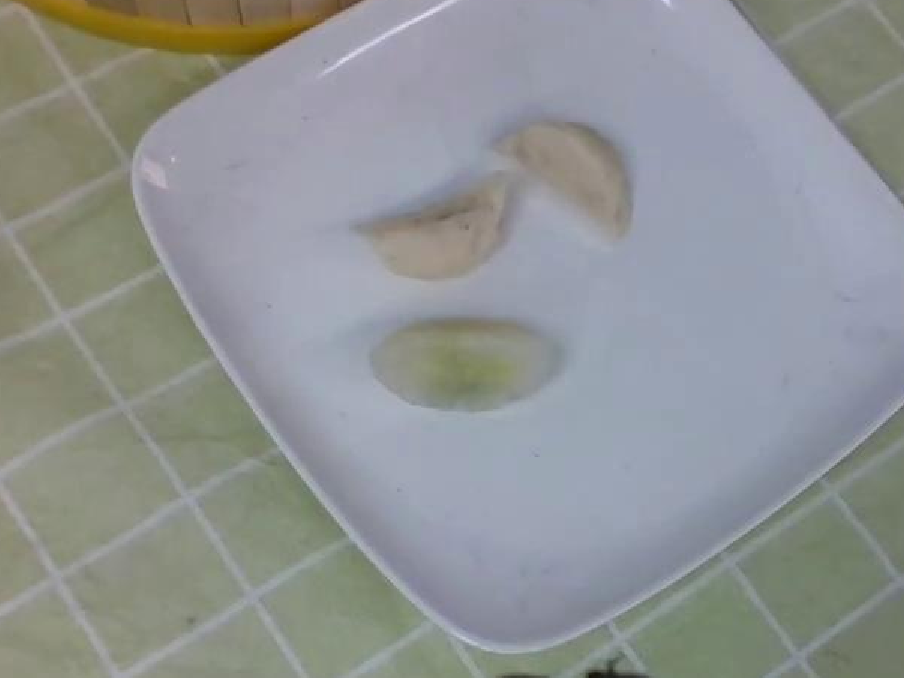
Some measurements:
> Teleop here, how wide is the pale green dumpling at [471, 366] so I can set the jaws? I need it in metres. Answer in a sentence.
The real width of the pale green dumpling at [471, 366] is roughly 0.032 m.
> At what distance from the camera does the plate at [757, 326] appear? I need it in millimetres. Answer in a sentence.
Along the camera's viewing axis, the plate at [757, 326] is 495 mm out.
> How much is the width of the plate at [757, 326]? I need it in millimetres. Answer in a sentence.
Width-wise, the plate at [757, 326] comes in at 238 mm.
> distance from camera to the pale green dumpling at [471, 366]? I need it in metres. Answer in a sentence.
The estimated depth of the pale green dumpling at [471, 366] from the camera is 0.456 m.
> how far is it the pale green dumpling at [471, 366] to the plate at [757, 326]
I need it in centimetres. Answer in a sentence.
Going straight from the pale green dumpling at [471, 366] to the plate at [757, 326] covers 11.1 cm.
